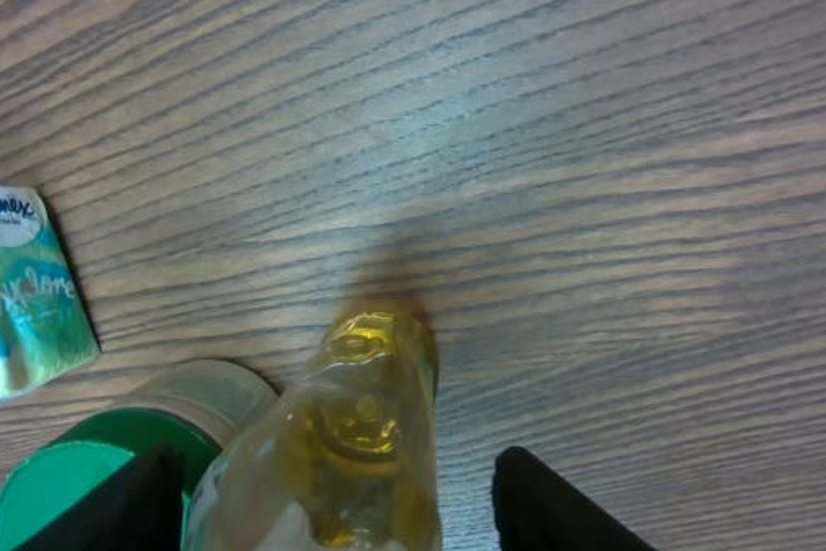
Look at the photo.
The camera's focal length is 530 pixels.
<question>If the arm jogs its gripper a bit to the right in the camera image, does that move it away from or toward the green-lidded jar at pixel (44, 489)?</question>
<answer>away from</answer>
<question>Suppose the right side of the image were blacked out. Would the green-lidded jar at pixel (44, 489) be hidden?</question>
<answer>no</answer>
